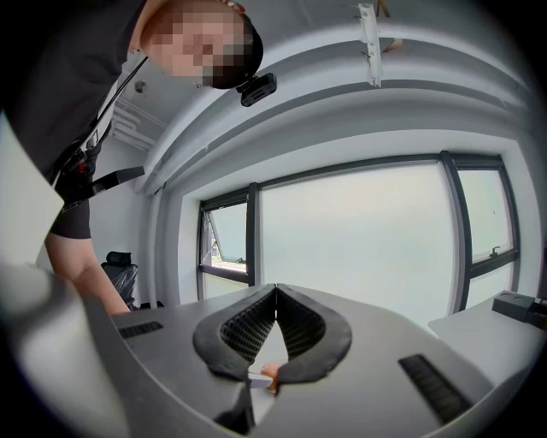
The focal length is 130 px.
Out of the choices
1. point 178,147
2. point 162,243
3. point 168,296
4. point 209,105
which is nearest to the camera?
point 209,105

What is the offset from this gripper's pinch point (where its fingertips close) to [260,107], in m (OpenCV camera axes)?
(-0.083, -0.690, 0.489)

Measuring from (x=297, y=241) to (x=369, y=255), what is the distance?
0.54m

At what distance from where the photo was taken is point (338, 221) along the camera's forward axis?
2.876ft

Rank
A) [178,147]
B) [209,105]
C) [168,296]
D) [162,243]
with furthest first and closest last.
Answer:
1. [162,243]
2. [168,296]
3. [178,147]
4. [209,105]

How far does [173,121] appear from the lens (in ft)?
2.02

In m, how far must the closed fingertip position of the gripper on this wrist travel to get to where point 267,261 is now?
1.04

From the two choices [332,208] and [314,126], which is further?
[332,208]

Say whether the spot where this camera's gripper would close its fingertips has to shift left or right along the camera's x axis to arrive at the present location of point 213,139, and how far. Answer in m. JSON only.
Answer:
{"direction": "left", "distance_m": 0.452}

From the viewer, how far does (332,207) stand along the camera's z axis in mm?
905

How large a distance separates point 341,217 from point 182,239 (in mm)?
1640

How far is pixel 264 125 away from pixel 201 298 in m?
1.97

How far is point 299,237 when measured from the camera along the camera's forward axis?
995 mm

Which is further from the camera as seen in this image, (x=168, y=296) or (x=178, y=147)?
(x=168, y=296)

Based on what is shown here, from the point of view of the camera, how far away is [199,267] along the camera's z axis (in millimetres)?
1436

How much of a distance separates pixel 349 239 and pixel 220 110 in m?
1.20

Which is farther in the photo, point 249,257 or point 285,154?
point 249,257

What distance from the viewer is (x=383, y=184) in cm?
74.9

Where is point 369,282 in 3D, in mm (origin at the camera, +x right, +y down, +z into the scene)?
(638, 430, 718)

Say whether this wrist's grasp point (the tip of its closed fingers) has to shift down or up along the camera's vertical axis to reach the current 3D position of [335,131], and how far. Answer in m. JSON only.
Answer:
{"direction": "up", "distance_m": 0.556}

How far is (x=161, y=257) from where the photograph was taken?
5.037 feet

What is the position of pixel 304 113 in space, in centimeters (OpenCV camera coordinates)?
(18.2, -67.7, 67.7)

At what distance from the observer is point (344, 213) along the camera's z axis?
33.98 inches

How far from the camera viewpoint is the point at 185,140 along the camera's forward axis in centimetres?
81.3

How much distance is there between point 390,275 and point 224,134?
1605 mm

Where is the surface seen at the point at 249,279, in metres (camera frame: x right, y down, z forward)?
(-0.235, 0.520, 1.057)

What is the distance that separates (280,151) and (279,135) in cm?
14.4
